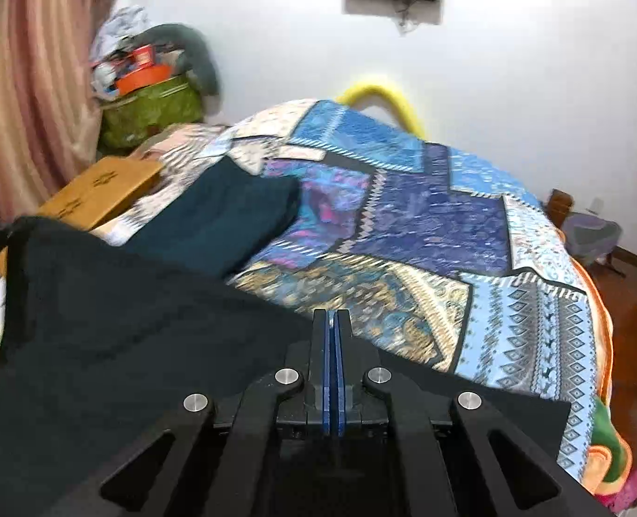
Q: the depth at point x=482, y=219? Report lengths in cm. Use a full sentence.
A: The distance between the lens and point x=482, y=219 is 34.6 cm.
Q: Depth of point x=189, y=185 from the viewer? Report lengths in cm. Use a full sentence.
A: The picture puts point x=189, y=185 at a depth of 49.2 cm.
Q: Which one is more distant from the lens: point x=136, y=222 or point x=424, y=251? Use a full sentence.
A: In this photo, of point x=136, y=222 and point x=424, y=251, the more distant one is point x=136, y=222.
Q: Which one is farther, camera-wise: point x=324, y=90 or point x=486, y=128? Use a full sentence.
A: Of point x=324, y=90 and point x=486, y=128, the one sitting further away is point x=324, y=90.
Q: How far into the scene is point x=431, y=135, counting from the camera? Report lengths in cm. Use a full sentence.
A: From where the picture was taken, point x=431, y=135 is about 115.5 cm away.
Q: Roughly how far is point x=136, y=222 from point x=486, y=128 in the actual scene? Report lengths in cm. Use a full sentence.
A: The Euclidean distance from point x=136, y=222 to point x=486, y=128 measures 132.1 cm.
